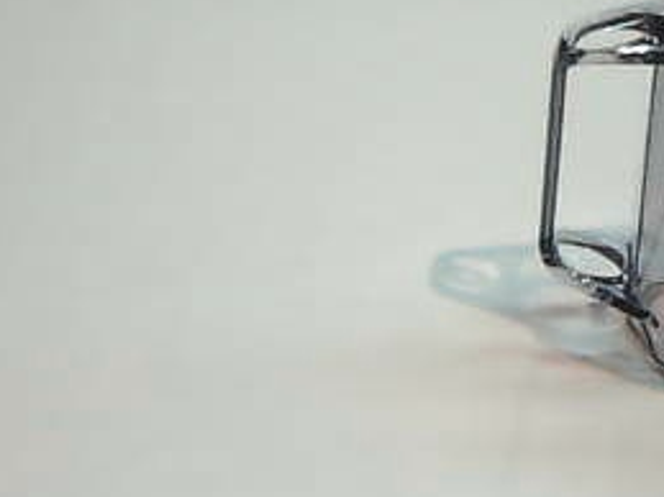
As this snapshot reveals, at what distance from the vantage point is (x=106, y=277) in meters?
0.367

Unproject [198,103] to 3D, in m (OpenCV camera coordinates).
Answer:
(-0.052, -0.057, 0.462)

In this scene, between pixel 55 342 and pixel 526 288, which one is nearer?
pixel 55 342

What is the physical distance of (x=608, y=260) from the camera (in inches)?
15.17

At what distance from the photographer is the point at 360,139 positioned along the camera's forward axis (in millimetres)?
444

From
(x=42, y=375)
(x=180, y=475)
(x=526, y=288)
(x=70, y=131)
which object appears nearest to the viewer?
(x=180, y=475)

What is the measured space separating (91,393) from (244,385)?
0.136 ft

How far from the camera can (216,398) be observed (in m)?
0.324

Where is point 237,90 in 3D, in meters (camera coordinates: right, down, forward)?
(-0.038, -0.064, 0.474)

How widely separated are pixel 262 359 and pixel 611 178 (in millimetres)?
166

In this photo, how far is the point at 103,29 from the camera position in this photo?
51.4 centimetres

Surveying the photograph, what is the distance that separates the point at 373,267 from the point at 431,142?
0.089 metres

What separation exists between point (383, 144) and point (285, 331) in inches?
4.69

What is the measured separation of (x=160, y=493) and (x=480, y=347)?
10.5cm

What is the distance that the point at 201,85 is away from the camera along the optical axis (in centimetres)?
47.4

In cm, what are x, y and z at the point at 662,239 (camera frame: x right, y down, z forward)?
(9.2, -0.2, 31.7)

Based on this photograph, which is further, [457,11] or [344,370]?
[457,11]

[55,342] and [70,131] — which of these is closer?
[55,342]

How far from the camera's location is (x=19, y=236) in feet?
1.258

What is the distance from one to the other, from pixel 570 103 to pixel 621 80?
3.6cm

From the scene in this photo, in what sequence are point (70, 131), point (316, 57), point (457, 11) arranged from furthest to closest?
point (457, 11)
point (316, 57)
point (70, 131)

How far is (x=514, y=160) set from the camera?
43.8cm

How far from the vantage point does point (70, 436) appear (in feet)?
1.019
